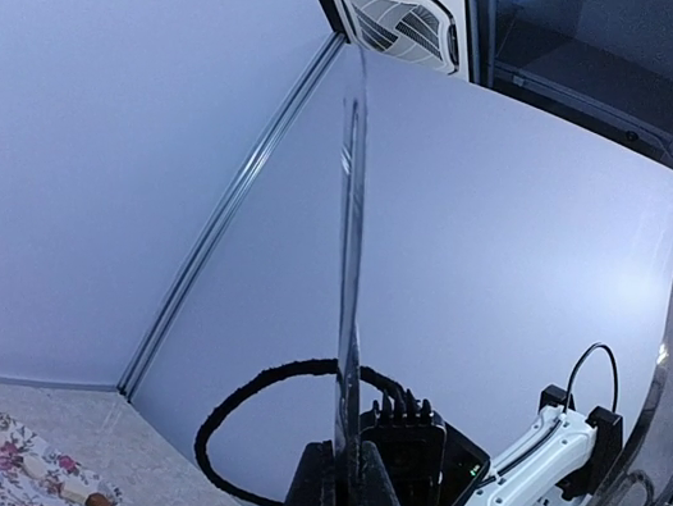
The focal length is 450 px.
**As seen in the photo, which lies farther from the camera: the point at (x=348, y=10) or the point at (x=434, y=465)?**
point at (x=348, y=10)

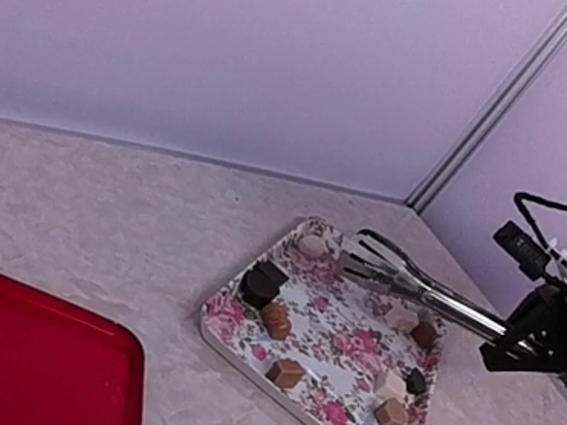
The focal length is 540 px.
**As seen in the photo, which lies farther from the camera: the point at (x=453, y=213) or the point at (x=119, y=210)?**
point at (x=453, y=213)

